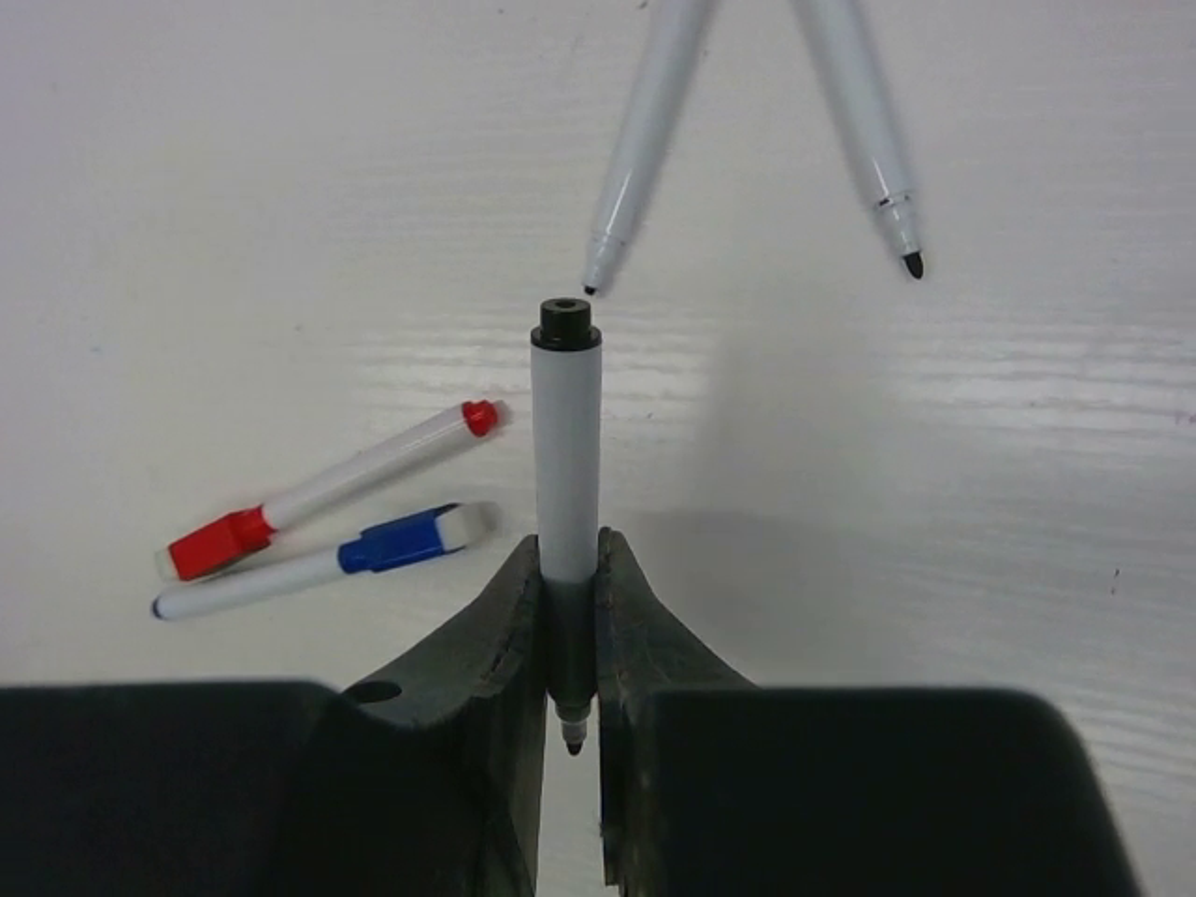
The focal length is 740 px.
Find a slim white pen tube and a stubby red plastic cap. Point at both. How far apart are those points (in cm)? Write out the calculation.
Slim white pen tube: at (658, 75), depth ~ 16.6 cm
Stubby red plastic cap: at (238, 533), depth ~ 20.0 cm
Gap in the image plane ~ 15.5 cm
Depth gap = 20.0 - 16.6 = 3.4 cm
Distance = sqrt(gap in the image plane**2 + depth gap**2) = sqrt(15.5**2 + 3.4**2) = 15.9 cm
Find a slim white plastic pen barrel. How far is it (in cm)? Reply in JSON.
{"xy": [567, 344], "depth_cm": 9.8}
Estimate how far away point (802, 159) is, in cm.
16.1
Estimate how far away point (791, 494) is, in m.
0.167
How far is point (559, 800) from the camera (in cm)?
19.1
